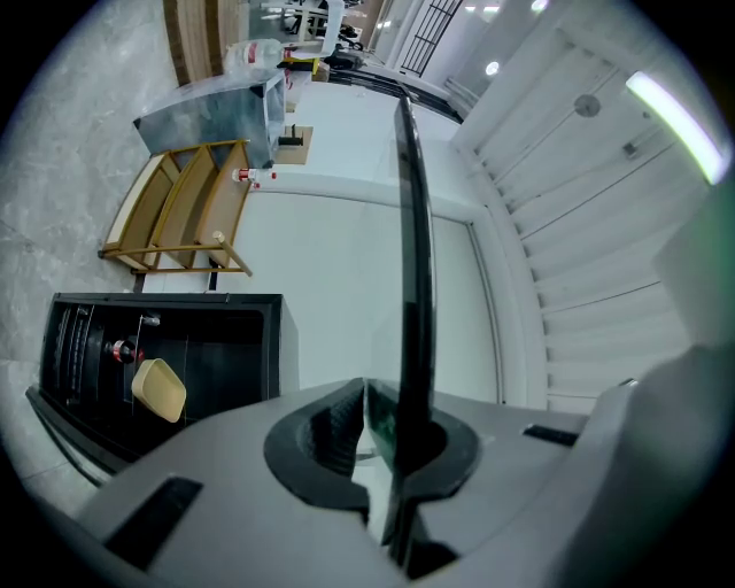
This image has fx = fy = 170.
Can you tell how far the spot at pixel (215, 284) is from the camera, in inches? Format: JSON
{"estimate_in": 33.2}
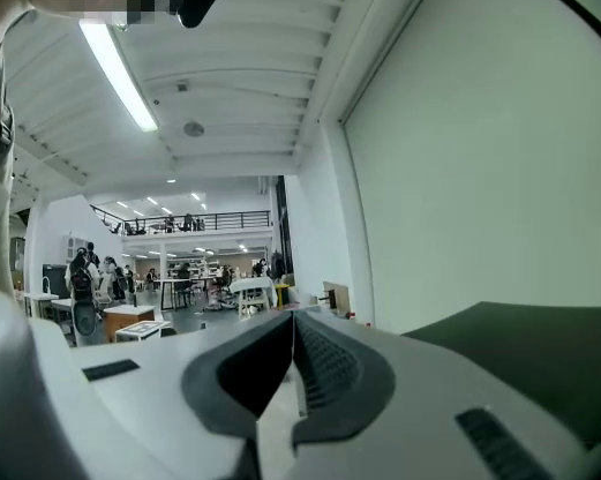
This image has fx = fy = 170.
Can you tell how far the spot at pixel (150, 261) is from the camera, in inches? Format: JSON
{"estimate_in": 173.6}
